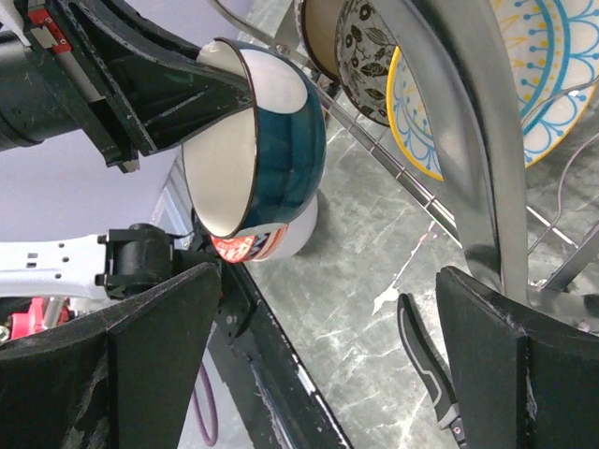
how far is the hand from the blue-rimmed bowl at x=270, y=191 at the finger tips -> approx 7.7 cm
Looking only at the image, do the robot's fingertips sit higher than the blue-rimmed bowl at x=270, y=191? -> no
